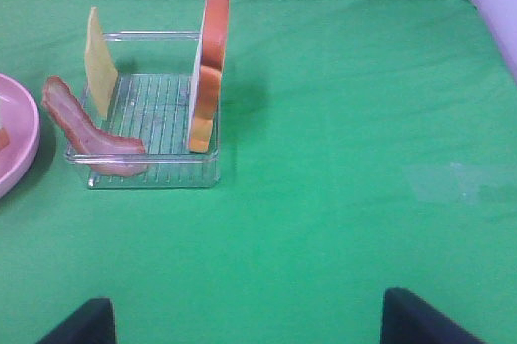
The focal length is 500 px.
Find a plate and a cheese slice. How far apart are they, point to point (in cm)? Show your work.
Plate: pixel (19, 112), depth ≈ 51.0 cm
Cheese slice: pixel (101, 72), depth ≈ 51.8 cm
Gap across the image ≈ 9.1 cm
Depth gap = 51.8 − 51.0 = 0.8 cm
Total distance = √(gap across the image² + depth gap²) = √(9.1² + 0.8²) = 9.1 cm
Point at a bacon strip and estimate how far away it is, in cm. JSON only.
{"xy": [88, 139], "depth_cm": 44.7}
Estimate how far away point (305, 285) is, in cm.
40.0
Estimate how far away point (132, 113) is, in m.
0.531
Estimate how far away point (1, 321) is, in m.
0.380
